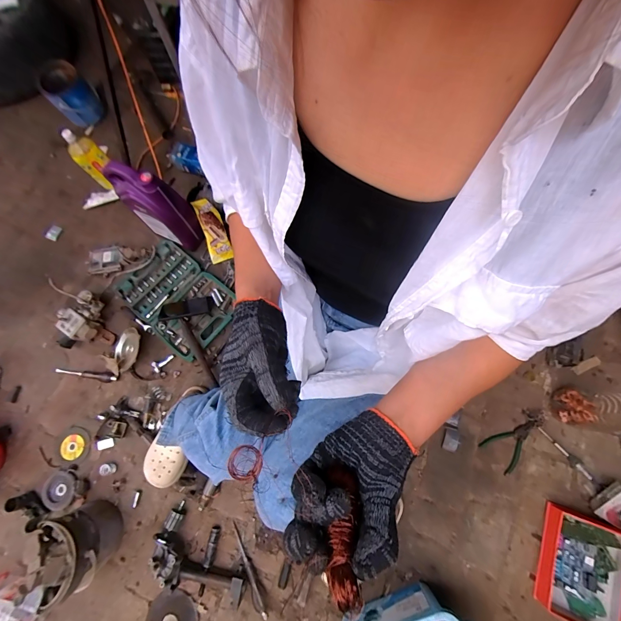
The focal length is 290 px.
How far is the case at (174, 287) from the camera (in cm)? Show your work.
Edge pixels: (129, 273), (211, 343)
Real size ≈ 34.5 cm
Size in the image = √((211 − 129)² + (343 − 273)²) = 108 px
Depth = focal length × real size / size in the image = 290 × 34.5 / 108 = 92.6 cm
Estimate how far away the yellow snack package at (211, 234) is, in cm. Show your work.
Edge pixels: (202, 198), (224, 261)
Real size ≈ 22.2 cm
Size in the image = √((224 − 202)² + (261 − 198)²) = 67 px
Depth = focal length × real size / size in the image = 290 × 22.2 / 67 = 96.1 cm
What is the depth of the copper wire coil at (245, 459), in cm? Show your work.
Edge pixels: (245, 444), (245, 482)
Real size ≈ 3.9 cm
Size in the image = 482 − 444 = 38 px
Depth = focal length × real size / size in the image = 290 × 3.9 / 38 = 29.8 cm
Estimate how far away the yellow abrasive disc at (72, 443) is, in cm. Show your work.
Edge pixels: (74, 425), (74, 464)
Real size ≈ 10.8 cm
Size in the image = 464 − 425 = 39 px
Depth = focal length × real size / size in the image = 290 × 10.8 / 39 = 80.3 cm
